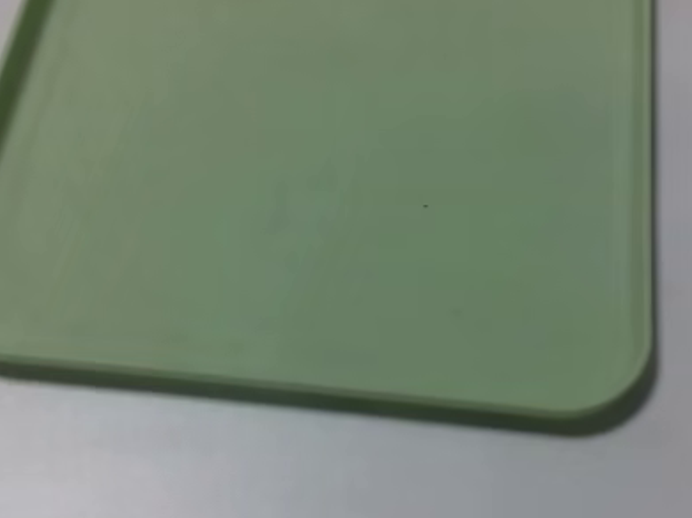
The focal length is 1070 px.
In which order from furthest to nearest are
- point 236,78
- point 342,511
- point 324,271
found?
1. point 236,78
2. point 324,271
3. point 342,511

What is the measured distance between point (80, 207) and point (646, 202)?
220 mm

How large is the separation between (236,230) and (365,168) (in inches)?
2.27

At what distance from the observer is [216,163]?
433mm

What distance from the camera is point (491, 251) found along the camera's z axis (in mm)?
406

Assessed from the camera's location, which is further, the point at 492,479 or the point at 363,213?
the point at 363,213

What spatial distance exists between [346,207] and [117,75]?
0.118 metres

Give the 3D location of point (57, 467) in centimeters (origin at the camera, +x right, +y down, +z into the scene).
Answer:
(-9.8, 7.1, 36.8)

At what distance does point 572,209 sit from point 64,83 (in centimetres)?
21.6

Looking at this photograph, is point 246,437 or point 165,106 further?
point 165,106

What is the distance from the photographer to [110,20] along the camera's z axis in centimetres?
47.6

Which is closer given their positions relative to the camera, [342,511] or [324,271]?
[342,511]

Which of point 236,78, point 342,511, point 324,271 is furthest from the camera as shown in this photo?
point 236,78

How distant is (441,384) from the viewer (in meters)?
0.377

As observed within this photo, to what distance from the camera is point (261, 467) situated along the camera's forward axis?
14.37 inches

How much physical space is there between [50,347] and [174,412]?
0.173 feet

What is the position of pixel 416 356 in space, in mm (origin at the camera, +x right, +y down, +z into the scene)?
(25, 35, 384)

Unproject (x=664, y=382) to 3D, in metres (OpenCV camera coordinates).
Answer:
(0.113, 0.044, 0.378)

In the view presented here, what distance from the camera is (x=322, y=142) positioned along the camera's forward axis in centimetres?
43.7

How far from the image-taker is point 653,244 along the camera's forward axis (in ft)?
1.340

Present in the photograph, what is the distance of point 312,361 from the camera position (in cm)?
38.4

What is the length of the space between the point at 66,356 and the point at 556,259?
7.19 inches

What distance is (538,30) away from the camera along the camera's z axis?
1.528 feet
